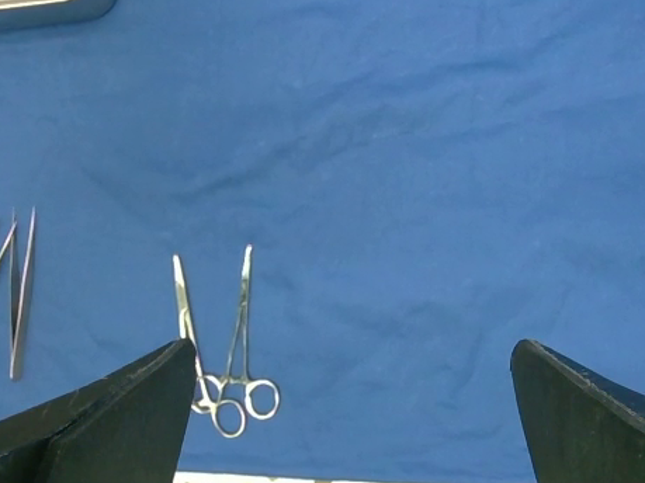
If I'm looking through this camera, how far away is the spot at pixel <276, 299>? 40.5 cm
The spot at pixel <287, 164> is how far from the camera? 40.8 cm
Tell me how far into the scene the spot at pixel <342, 138> sits, measured from the camera. 40.2 cm
